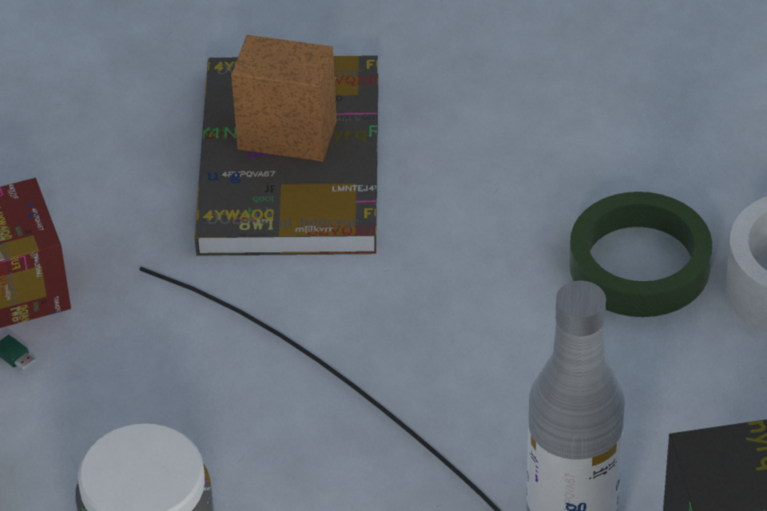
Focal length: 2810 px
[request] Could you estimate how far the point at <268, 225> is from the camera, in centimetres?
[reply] 204 centimetres.
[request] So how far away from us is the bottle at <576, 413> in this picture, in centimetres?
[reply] 173 centimetres.
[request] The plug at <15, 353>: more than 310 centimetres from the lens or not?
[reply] Nope.
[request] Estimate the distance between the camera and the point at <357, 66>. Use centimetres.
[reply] 215 centimetres.
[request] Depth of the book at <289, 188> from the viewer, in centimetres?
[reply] 206 centimetres.
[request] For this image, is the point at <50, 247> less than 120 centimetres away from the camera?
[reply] Nope.
